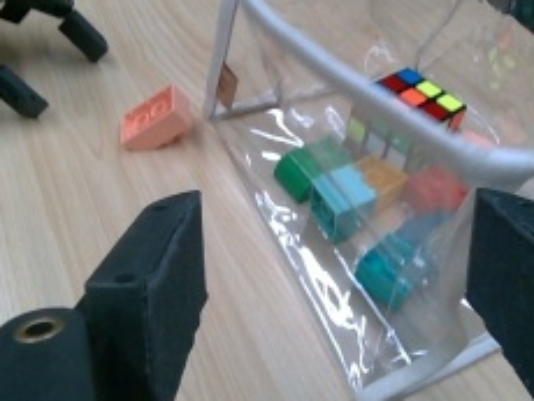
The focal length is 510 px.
Determine the physical width of the pink block @ x=159, y=119.
Answer: About 0.054 m.
how far away is the pink block @ x=159, y=119 from the camera in this shot
Answer: About 0.349 m.
